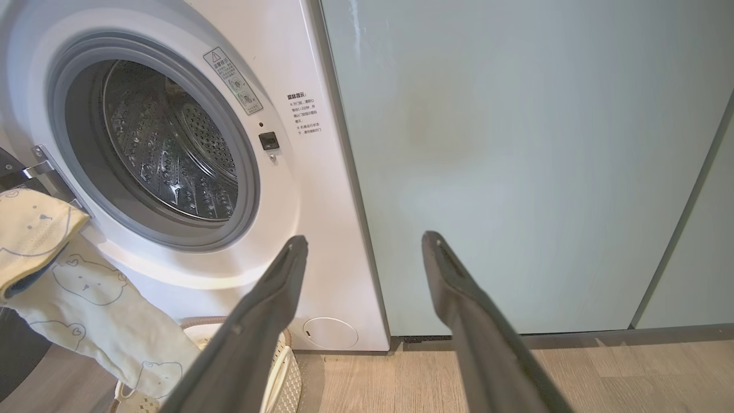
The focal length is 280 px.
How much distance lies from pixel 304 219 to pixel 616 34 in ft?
1.371

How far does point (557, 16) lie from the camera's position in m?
0.261

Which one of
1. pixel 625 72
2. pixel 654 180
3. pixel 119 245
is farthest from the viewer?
pixel 119 245

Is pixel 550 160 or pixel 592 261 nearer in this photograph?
pixel 550 160

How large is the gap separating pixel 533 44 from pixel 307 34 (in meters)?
0.229

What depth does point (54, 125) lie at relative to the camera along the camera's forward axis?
396 mm

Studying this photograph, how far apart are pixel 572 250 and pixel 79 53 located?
2.354 feet

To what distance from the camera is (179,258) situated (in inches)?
20.67

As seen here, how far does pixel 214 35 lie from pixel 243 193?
207mm

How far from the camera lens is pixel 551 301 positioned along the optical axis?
0.456m

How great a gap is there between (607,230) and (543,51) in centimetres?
26.5

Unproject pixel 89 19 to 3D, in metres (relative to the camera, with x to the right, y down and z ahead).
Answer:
(-0.326, -0.221, 0.310)

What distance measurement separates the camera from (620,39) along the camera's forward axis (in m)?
0.265

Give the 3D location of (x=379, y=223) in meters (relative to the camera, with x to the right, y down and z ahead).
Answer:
(0.021, 0.026, 0.405)

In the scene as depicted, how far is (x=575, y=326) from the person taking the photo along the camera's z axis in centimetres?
48.3

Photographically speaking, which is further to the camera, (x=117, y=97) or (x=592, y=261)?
(x=117, y=97)

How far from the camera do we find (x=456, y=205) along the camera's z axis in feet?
1.237

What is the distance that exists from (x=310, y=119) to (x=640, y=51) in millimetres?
357

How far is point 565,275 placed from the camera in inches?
16.72

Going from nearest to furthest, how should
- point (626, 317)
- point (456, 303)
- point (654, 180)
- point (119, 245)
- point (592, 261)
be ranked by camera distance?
1. point (456, 303)
2. point (654, 180)
3. point (592, 261)
4. point (626, 317)
5. point (119, 245)

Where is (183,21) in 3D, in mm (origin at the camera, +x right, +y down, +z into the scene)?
(-202, -205, 302)

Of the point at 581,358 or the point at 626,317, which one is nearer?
the point at 626,317

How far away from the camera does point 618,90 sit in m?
0.289
